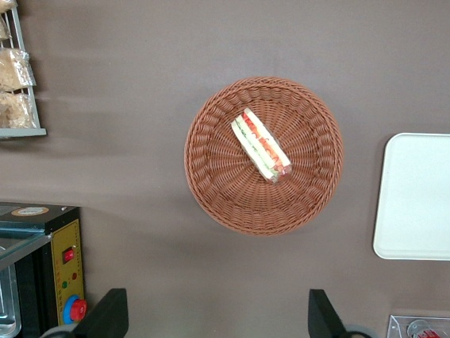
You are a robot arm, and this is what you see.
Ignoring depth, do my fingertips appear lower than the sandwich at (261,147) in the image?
Yes.

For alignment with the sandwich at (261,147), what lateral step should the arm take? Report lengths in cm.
4.5 cm to the right.

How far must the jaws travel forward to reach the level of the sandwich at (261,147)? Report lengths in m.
0.375 m.

